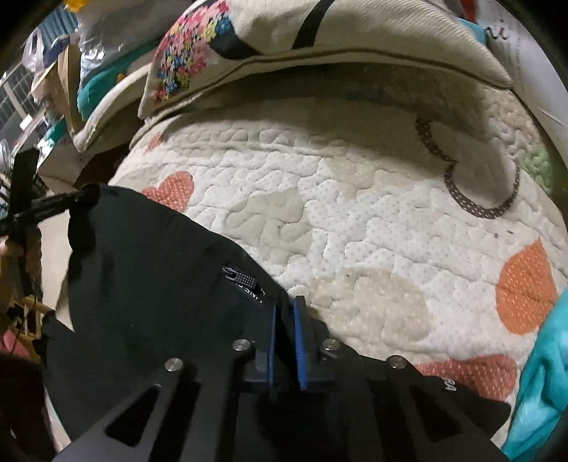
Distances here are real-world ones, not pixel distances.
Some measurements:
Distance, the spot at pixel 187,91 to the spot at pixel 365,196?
208 millimeters.
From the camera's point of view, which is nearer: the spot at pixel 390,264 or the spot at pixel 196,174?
The spot at pixel 390,264.
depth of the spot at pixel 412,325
107 millimeters.
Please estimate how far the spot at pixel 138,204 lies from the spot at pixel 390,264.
240 millimeters.
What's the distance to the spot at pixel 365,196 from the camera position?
149 millimeters.
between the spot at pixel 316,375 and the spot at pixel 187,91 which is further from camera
The spot at pixel 187,91.
